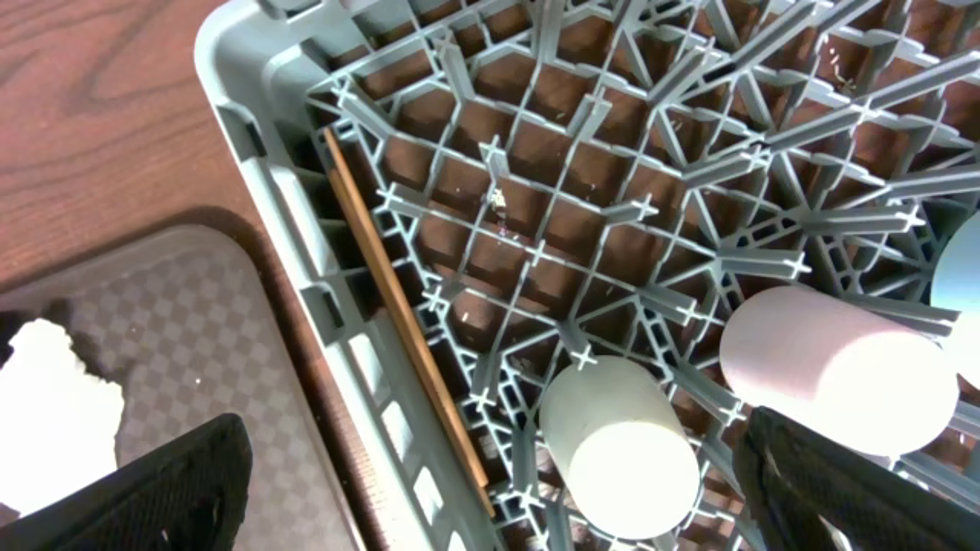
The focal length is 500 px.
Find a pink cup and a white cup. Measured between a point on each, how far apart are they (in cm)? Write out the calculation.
Pink cup: at (835, 368), depth ≈ 21.3 cm
White cup: at (620, 450), depth ≈ 22.0 cm
Difference across the image ≈ 9.9 cm
Depth difference = 22.0 − 21.3 = 0.7 cm
Straight-line distance = √(difference across the image² + depth difference²) = √(9.9² + 0.7²) = 9.9 cm
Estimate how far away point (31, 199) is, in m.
0.35
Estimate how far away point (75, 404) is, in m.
0.34
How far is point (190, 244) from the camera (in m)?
0.34
